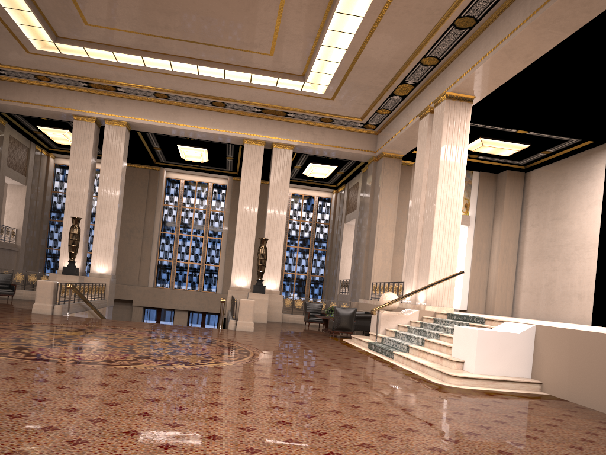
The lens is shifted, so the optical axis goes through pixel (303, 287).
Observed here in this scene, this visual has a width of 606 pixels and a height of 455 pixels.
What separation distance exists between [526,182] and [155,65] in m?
13.5

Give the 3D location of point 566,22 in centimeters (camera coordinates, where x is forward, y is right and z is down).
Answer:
(928, 469, -471)

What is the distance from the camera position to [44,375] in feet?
17.7

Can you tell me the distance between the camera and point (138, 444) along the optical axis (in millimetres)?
3446

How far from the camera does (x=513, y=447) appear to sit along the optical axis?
4325mm

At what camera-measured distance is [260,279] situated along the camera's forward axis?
17.3m

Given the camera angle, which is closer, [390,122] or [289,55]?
[289,55]

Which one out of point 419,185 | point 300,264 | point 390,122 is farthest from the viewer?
point 300,264

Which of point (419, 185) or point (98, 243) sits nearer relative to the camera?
point (419, 185)

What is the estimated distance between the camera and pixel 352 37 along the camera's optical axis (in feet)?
40.9

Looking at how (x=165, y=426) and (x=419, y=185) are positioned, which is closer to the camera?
(x=165, y=426)

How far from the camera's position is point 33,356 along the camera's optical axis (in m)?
6.47

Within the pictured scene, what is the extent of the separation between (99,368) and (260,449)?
3.27m

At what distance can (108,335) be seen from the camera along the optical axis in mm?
9503

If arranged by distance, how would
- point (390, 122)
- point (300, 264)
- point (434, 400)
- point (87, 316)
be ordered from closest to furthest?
point (434, 400)
point (87, 316)
point (390, 122)
point (300, 264)

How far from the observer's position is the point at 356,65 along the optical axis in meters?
14.0

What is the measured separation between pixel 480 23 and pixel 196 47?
7355mm

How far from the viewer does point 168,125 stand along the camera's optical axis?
17946 mm

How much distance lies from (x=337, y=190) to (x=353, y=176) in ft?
10.3

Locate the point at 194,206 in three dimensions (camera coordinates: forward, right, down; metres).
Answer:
(25.46, -5.27, -3.95)

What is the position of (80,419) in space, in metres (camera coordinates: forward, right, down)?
(3.91, -1.67, 0.99)

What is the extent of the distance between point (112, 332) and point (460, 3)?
953 centimetres

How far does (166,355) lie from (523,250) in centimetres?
1539
